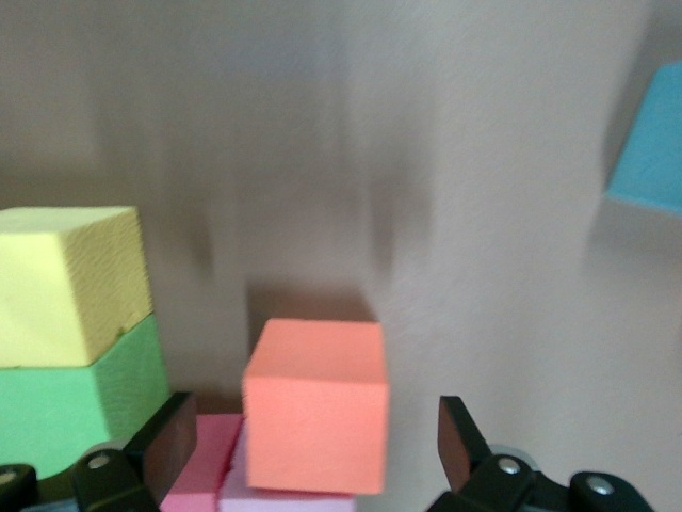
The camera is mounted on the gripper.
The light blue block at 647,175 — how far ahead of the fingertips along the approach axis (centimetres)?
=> Approx. 2.7 cm.
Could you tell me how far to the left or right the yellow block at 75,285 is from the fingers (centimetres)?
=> 9.7 cm to the left, roughly.
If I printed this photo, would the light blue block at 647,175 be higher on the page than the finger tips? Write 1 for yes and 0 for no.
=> 1.
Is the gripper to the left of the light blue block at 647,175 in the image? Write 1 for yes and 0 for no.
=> 1
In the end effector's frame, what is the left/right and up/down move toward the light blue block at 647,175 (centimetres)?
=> Shift 14.5 cm to the right and 9.8 cm up.
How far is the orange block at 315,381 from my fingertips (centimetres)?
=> The gap is 1.4 cm.
